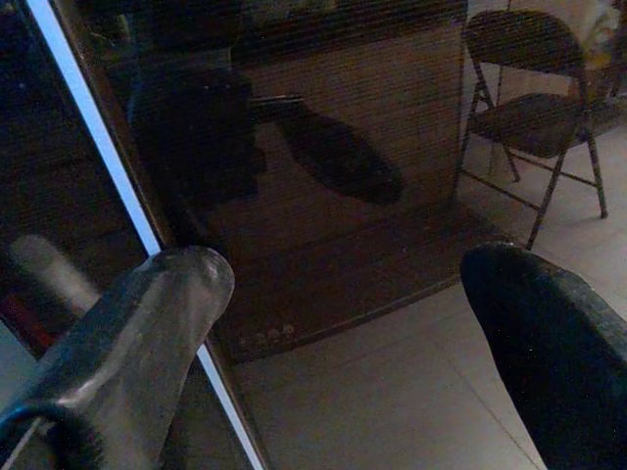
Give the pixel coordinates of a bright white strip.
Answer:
[109,157]

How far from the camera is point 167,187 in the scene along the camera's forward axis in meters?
0.100

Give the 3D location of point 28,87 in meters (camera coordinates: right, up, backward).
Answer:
(-0.057, 0.028, -0.079)

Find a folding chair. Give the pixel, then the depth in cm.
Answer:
[529, 109], 13.8 cm

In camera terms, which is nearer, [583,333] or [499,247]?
[583,333]

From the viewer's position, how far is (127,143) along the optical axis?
3.59 inches

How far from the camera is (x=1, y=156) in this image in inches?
3.28

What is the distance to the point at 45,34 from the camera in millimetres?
75

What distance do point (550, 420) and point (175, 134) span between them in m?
0.098

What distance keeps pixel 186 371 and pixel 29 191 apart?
55 mm

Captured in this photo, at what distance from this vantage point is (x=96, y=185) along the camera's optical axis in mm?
92

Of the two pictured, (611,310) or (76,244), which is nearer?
(611,310)

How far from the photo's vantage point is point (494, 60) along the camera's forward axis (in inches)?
4.91

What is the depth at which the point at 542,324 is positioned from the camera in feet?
0.228

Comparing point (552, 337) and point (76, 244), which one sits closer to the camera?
point (552, 337)

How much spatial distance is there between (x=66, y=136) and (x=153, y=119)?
0.72 inches

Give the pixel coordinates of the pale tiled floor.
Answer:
[392,392]

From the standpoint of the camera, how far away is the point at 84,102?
0.084 m

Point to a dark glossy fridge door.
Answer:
(323, 187)

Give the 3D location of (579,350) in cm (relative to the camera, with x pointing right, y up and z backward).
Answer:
(4.2, -1.9, -6.2)
